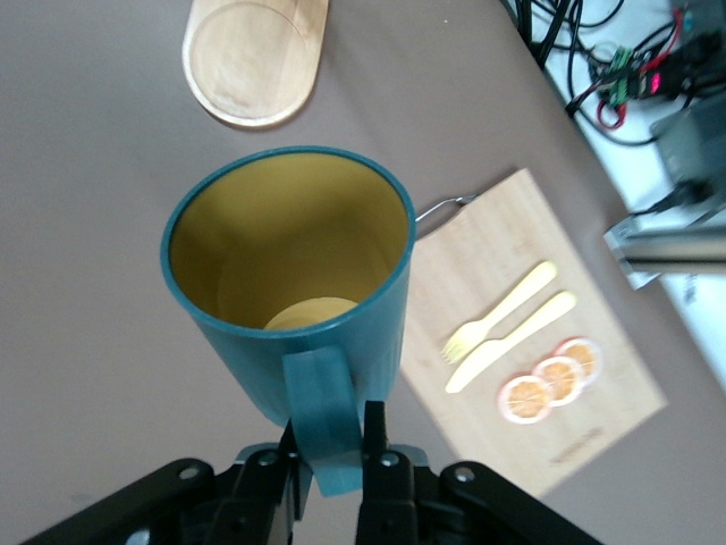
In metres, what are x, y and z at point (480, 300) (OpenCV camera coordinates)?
(0.126, 0.025, 0.488)

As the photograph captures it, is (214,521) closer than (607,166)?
Yes

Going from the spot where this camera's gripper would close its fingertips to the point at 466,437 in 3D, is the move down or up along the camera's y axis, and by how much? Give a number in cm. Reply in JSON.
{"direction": "down", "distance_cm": 11.9}

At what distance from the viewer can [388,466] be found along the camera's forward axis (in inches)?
4.54

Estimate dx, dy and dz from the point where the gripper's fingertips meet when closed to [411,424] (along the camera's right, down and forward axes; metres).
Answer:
(0.061, 0.105, 0.338)

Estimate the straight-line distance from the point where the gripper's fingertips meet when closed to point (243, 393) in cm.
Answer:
34.3

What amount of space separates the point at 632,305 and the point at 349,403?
521 millimetres

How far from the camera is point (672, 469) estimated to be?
0.541 meters

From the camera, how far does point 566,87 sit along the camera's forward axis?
51.4 cm

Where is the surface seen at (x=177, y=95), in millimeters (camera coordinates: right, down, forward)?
(-198, -190, 458)

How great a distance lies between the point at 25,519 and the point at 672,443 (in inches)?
29.14

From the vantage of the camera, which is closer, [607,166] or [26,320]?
[26,320]

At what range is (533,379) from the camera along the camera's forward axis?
1.621 ft

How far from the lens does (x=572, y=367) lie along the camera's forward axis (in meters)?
0.499

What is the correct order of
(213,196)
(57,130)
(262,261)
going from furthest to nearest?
1. (57,130)
2. (262,261)
3. (213,196)

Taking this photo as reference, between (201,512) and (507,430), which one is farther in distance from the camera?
(507,430)

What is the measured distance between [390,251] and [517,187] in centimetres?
37.0

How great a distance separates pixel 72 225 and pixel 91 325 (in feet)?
0.345

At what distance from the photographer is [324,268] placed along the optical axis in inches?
8.00

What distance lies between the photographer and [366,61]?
0.480m

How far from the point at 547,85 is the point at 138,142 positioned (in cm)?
45.6

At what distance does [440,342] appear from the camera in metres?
0.485

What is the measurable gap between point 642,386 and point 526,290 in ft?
0.637

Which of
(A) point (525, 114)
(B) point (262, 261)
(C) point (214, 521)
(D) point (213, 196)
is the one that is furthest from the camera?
(A) point (525, 114)

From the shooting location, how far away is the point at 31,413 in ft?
1.486

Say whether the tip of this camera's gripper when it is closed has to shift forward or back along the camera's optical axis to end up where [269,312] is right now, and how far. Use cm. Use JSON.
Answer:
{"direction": "forward", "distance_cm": 4.8}

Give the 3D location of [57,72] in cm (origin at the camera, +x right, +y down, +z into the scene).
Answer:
(-31.5, -20.9, 44.3)
